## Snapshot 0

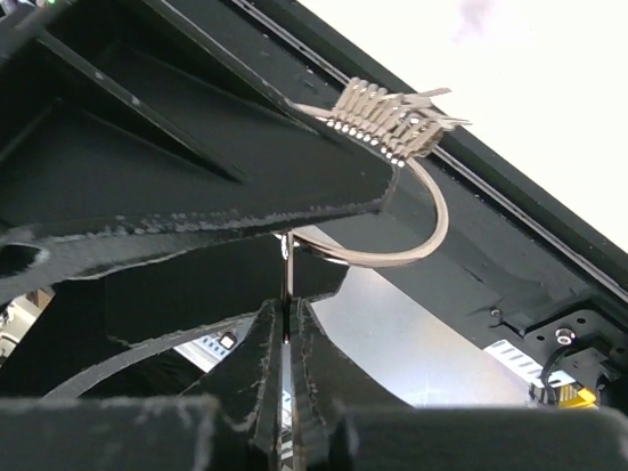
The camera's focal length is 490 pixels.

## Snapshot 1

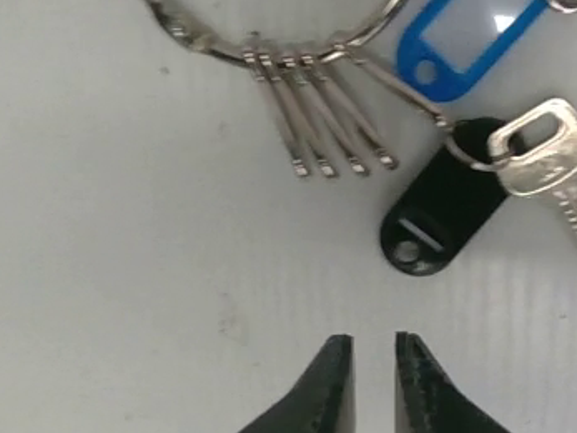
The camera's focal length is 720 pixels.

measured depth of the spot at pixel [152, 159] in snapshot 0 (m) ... 0.103
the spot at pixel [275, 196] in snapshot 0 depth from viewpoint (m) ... 0.105
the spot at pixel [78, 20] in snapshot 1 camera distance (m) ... 0.206
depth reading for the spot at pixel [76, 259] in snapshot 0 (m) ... 0.090
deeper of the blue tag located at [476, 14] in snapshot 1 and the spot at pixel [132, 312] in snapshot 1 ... spot at pixel [132, 312] in snapshot 1
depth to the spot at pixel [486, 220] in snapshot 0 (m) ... 0.376
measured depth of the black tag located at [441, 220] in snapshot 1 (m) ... 0.188
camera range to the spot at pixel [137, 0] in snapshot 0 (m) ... 0.106
